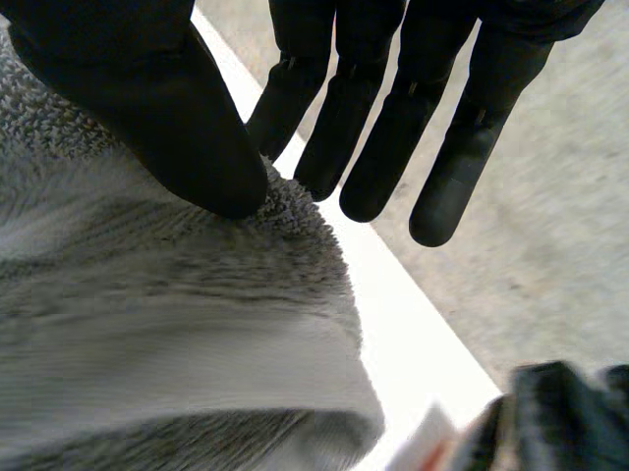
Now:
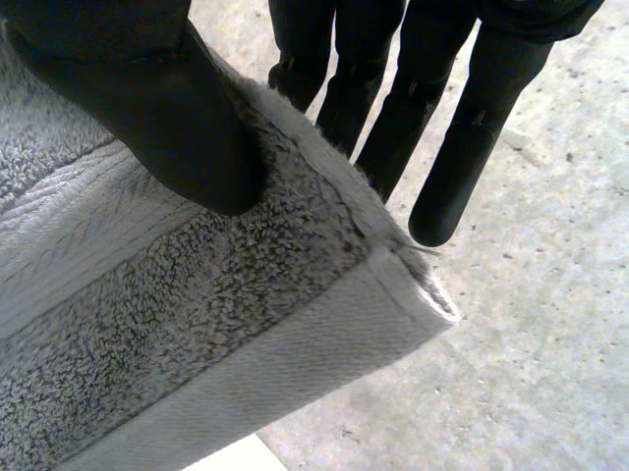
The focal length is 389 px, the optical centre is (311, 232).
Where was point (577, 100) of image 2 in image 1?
out of view
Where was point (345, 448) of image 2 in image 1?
[509, 301]
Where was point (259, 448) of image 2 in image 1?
[412, 288]
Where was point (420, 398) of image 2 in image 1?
[621, 261]
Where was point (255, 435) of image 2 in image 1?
[407, 276]
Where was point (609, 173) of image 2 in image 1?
out of view
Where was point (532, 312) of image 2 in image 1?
out of view
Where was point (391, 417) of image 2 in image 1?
[575, 277]
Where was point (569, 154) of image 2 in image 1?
out of view
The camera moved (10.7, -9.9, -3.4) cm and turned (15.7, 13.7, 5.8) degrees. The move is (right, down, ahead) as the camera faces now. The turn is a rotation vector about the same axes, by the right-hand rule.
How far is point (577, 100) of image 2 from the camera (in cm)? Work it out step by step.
Same point in image 1: out of view, so can't triangulate
Depth by eye: about 47.4 cm
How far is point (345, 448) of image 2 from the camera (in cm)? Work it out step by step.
Same point in image 1: (509, 301)
Lens distortion: small
Without the rotation = (509, 301) rotated by (-15.7, -13.7, -5.8) degrees = (424, 391)
Disparity in x = 424 - 345 = 79 px
Pixels from centre = 424 - 311 = 113 px
Depth = (focal length * move right - pixels from centre * move ahead) / disparity = (389 * 10.7 - 113 * (-3.4)) / 79 = (4162.3 - (-384.2)) / 79 = 4546.5 / 79 = 57.6 cm
